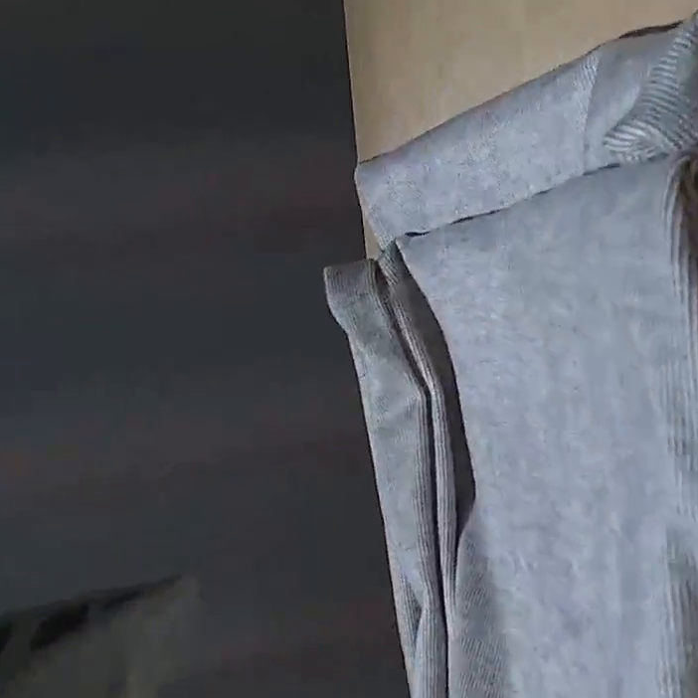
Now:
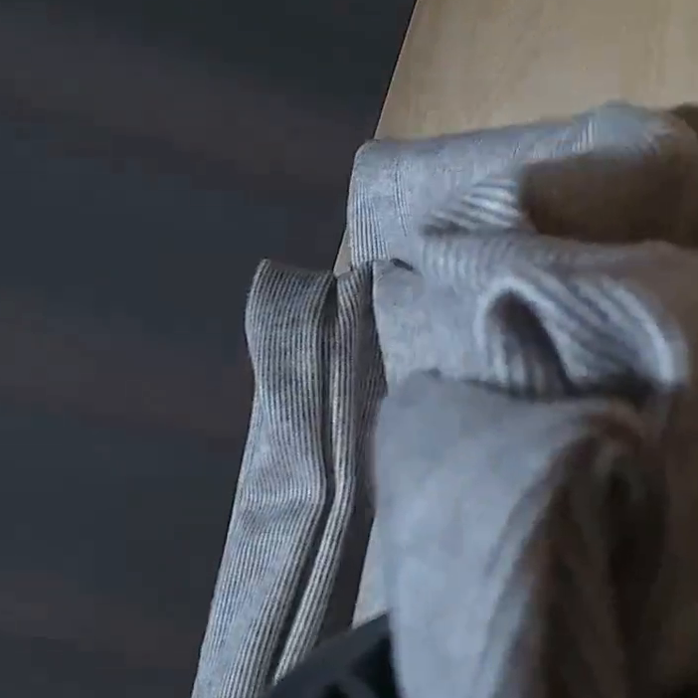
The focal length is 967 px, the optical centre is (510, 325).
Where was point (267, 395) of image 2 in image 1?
[363, 349]
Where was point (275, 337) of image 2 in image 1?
[354, 311]
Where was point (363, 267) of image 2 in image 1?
[390, 246]
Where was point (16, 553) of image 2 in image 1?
[198, 602]
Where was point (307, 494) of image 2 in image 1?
[413, 400]
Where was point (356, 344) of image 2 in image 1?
[405, 295]
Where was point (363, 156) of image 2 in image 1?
[359, 176]
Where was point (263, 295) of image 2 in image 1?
[335, 288]
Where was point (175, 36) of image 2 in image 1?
[155, 132]
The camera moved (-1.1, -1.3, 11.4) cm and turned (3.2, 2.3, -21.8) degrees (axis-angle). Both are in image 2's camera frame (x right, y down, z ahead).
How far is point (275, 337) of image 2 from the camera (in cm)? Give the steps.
In image 1: (354, 311)
Lens distortion: small
Corrected for the turn = (354, 311) rotated by (-3.2, -2.3, 21.8) degrees = (321, 299)
Shift in x = 321 - 275 = 46 px
Pixels from centre = 321 - 510 = -189 px
Depth = (focal length × move right - pixels from centre × move ahead) / shift = (967 × (-1.1) - (-189) × 11.4) / 46 = (-1063.7 - (-2154.6)) / 46 = 1090.9 / 46 = 23.7 cm
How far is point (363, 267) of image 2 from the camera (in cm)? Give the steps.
In image 1: (390, 246)
Lens distortion: small
Corrected for the turn = (390, 246) rotated by (-3.2, -2.3, 21.8) degrees = (380, 252)
Shift in x = 380 - 363 = 17 px
Pixels from centre = 380 - 510 = -130 px
Depth = (focal length × move right - pixels from centre × move ahead) / shift = (967 × (-1.1) - (-130) × 11.4) / 17 = (-1063.7 - (-1482)) / 17 = 418.3 / 17 = 24.6 cm
